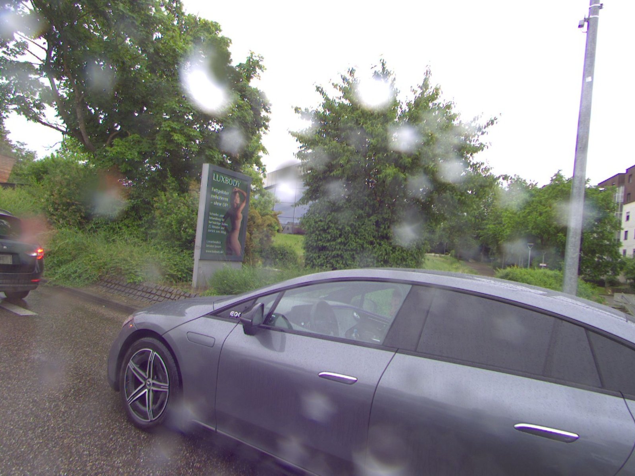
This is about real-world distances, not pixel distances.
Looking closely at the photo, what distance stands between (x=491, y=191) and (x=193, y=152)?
7.05 meters

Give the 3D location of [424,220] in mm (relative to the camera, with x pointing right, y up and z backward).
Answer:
(2174, 346, -8107)

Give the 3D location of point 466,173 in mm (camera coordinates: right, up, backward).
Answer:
(3157, 1308, -8475)

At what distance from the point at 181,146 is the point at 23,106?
7614 millimetres

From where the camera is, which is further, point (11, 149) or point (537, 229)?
point (11, 149)

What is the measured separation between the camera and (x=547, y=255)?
1604 inches

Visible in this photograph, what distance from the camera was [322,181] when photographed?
832cm

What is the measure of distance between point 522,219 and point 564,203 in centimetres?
378

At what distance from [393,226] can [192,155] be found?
270 inches

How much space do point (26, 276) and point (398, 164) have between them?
625cm

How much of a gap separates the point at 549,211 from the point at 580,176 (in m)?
37.0

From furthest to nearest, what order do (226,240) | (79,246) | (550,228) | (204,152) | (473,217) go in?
(550,228) → (204,152) → (79,246) → (226,240) → (473,217)

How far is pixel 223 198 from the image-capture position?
8525 millimetres

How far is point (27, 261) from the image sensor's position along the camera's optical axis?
5.79 m

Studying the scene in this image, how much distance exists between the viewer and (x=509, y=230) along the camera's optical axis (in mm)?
49128

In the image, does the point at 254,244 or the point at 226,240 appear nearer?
the point at 226,240

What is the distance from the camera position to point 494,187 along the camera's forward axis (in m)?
7.28

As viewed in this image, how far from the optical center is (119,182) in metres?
10.8

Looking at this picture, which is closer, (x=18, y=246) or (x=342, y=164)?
(x=18, y=246)

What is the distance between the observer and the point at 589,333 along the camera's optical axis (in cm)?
184

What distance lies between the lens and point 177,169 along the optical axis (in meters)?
11.3

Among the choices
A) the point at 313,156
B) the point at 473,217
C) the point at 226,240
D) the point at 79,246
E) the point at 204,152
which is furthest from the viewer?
the point at 204,152

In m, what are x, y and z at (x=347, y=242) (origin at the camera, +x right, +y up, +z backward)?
(0.55, -0.09, -7.35)
